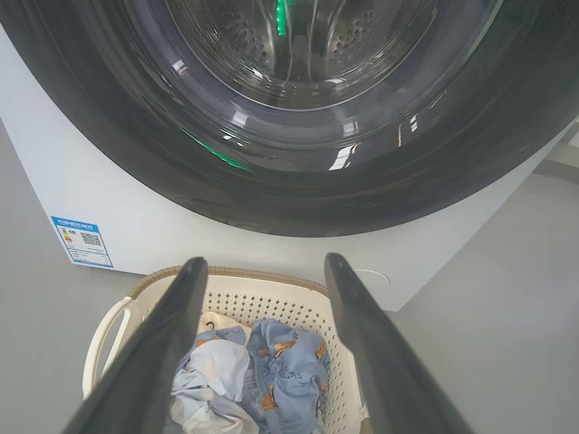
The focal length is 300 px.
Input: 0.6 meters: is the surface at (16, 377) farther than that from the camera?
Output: No
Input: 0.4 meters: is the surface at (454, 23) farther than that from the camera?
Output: No
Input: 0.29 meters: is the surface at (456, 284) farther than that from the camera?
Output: Yes
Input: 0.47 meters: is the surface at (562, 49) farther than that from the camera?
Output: No
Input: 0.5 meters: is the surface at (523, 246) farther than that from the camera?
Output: Yes
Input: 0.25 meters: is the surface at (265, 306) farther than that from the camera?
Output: Yes
